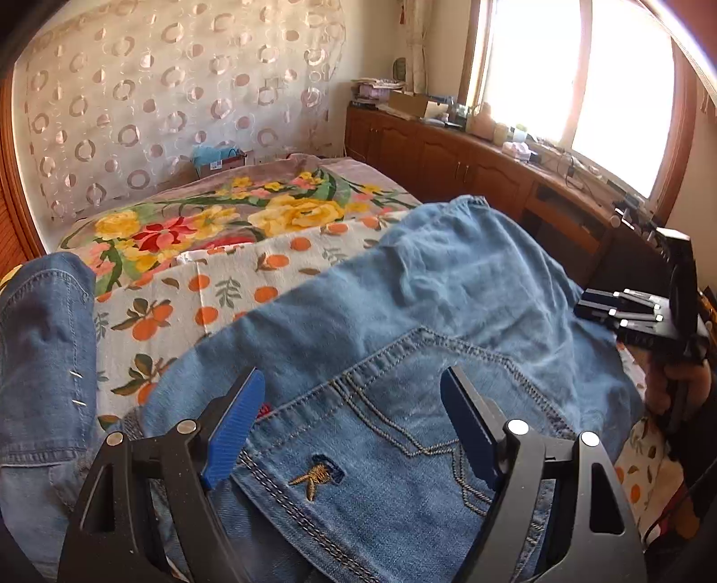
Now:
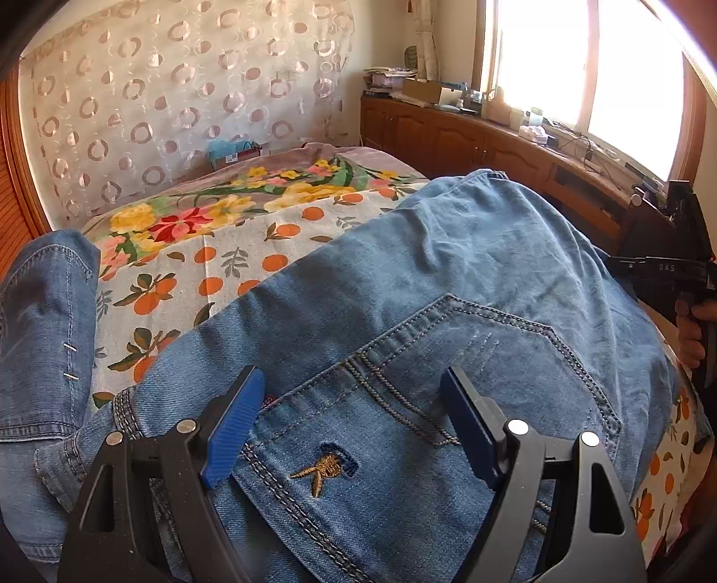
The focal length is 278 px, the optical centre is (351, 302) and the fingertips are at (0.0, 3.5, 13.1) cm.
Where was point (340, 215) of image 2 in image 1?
[326, 246]
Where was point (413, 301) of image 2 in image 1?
[390, 331]
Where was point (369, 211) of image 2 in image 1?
[354, 242]
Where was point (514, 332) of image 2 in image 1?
[477, 362]
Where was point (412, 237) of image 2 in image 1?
[391, 274]
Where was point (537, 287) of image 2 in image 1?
[504, 321]
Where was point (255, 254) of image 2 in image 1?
[247, 285]
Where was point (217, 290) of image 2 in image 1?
[212, 320]
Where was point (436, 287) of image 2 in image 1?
[410, 319]
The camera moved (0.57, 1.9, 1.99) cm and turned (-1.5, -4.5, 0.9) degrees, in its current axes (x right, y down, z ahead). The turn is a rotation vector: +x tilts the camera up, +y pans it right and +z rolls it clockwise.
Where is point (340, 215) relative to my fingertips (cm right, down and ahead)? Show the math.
In image 1: (326, 246)
Lens distortion: too large to triangulate
Estimated depth ≈ 25.1 cm
Right of the camera ≈ -1.1 cm
Down from the camera ≈ -8.1 cm
Offset = (right, down, depth) - fingertips = (-1.1, -8.1, 25.1) - (0.0, 3.5, 13.1) = (-1.1, -11.6, 12.0) cm
Between the fingers? no
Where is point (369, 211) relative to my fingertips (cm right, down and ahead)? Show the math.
In image 1: (354, 242)
Lens distortion: too large to triangulate
Estimated depth ≈ 25.8 cm
Right of the camera ≈ 1.7 cm
Down from the camera ≈ -8.8 cm
Offset = (right, down, depth) - fingertips = (1.7, -8.8, 25.8) - (0.0, 3.5, 13.1) = (1.7, -12.3, 12.7) cm
Between the fingers? no
